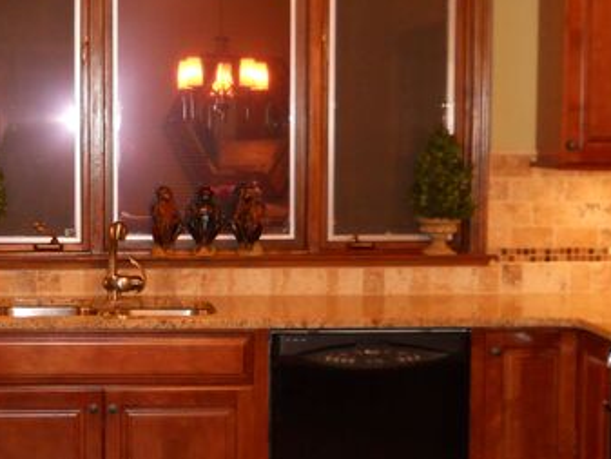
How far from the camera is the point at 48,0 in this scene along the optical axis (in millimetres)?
5443

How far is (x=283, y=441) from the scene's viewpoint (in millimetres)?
4940

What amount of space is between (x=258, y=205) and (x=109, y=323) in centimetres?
86

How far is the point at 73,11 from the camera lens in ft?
17.9

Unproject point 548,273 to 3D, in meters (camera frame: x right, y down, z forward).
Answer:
(0.85, 0.15, 5.69)

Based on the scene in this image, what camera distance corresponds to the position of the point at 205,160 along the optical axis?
5.56 m

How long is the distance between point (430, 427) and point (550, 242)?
39.2 inches

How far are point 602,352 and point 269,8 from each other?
1.67 meters

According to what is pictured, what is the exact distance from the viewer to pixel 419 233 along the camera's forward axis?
5.68 m

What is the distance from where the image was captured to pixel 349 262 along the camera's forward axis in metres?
5.56

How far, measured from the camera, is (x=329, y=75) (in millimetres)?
5573

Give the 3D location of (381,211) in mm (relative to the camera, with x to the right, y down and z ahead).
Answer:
(266, -63, 5668)

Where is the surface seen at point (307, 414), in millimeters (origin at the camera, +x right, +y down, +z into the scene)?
(6, 575, 4947)

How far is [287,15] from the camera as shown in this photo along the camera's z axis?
5571mm

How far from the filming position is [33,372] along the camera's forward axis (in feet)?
15.9

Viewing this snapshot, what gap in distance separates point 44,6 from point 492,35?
1547 millimetres

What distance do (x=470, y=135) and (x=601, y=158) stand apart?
20.6 inches

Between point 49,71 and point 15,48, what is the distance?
14cm
